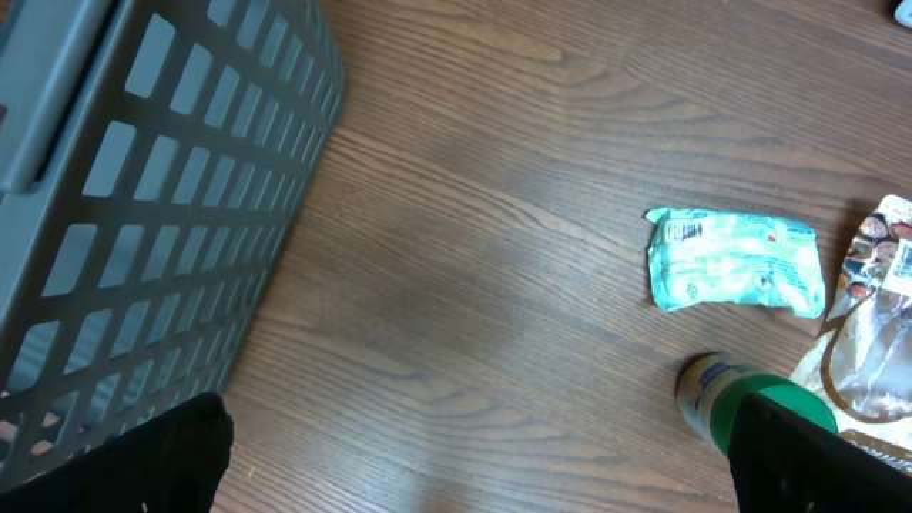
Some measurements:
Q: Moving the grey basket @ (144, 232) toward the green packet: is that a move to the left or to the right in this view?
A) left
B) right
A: B
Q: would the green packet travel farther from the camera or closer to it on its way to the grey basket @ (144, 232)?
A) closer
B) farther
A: A
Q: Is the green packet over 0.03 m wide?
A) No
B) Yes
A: B
